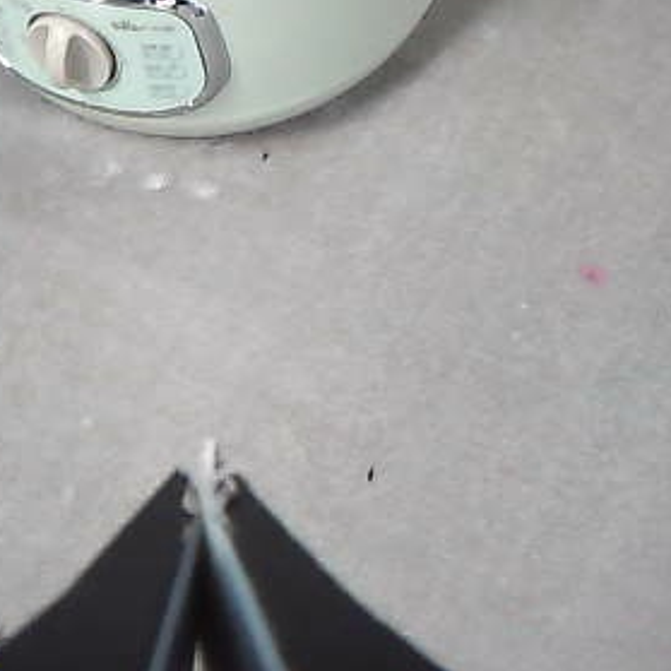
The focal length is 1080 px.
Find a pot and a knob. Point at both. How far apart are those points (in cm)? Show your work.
Pot: pixel (159, 22), depth: about 43.0 cm
Knob: pixel (68, 49), depth: about 44.5 cm
Offset across the image: about 3.9 cm
Depth offset = 44.5 - 43.0 = 1.5 cm
Total distance = sqrt(offset across the image^2 + depth offset^2) = sqrt(3.9^2 + 1.5^2) = 4.2 cm
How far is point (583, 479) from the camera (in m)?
0.43
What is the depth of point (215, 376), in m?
0.47
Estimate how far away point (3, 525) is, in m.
0.45
